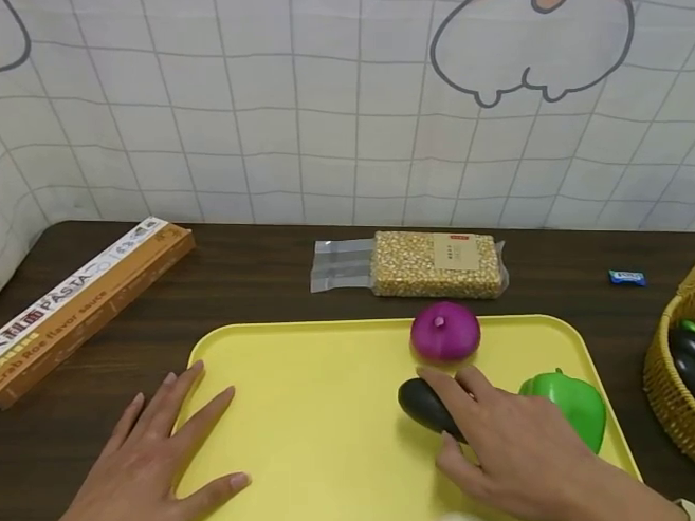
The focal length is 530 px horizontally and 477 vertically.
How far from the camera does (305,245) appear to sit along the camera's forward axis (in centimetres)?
72.5

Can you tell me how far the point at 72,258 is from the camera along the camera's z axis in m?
0.70

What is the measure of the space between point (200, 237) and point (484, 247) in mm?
389

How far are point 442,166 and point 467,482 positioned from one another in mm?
403

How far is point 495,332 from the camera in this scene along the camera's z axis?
0.59 meters

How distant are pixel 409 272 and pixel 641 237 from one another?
0.35 metres

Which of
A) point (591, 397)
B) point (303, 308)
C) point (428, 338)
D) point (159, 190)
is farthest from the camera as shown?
point (159, 190)

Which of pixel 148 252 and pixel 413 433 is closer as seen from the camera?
pixel 413 433

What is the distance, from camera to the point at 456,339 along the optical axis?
0.55 metres

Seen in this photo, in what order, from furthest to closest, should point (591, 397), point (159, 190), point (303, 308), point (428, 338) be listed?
1. point (159, 190)
2. point (303, 308)
3. point (428, 338)
4. point (591, 397)

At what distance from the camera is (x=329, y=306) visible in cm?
64.8

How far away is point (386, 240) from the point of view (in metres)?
0.67

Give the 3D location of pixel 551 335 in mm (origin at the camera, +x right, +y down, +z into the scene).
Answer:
(231, 94, 586)

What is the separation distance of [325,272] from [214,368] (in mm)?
181

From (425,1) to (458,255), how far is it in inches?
12.72

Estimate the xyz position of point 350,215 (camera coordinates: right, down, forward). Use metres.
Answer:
(0.004, -0.070, 0.737)

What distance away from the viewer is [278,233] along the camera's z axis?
74.9 cm

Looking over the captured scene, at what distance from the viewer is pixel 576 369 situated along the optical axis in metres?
0.56

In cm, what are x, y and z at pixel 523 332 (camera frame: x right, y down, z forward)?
(20.1, 9.1, 59.2)

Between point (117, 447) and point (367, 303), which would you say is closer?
point (117, 447)

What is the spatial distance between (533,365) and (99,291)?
0.49 meters

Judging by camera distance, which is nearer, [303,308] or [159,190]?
[303,308]

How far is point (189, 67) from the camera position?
55.7 centimetres
